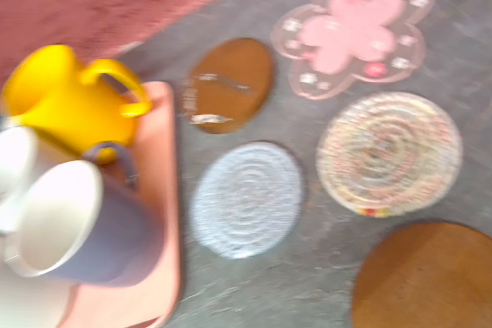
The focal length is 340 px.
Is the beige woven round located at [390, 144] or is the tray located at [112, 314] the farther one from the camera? The tray, I'd say.
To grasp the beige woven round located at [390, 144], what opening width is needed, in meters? About 0.110 m across.
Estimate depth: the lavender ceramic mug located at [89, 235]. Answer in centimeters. It's about 24.0 cm away.
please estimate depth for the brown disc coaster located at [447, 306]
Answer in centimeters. 21.3 cm, roughly.
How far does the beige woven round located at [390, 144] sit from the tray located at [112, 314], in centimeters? Approximately 28.5 cm.
